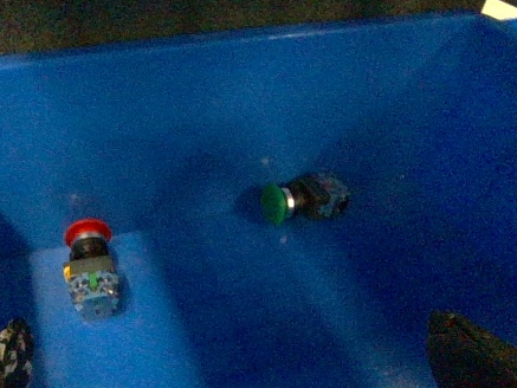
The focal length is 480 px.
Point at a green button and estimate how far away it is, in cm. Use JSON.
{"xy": [275, 208], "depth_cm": 41.9}
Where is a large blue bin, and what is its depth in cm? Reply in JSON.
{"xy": [259, 368], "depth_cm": 33.6}
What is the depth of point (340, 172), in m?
0.455
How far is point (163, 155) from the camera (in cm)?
37.6
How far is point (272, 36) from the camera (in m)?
0.337
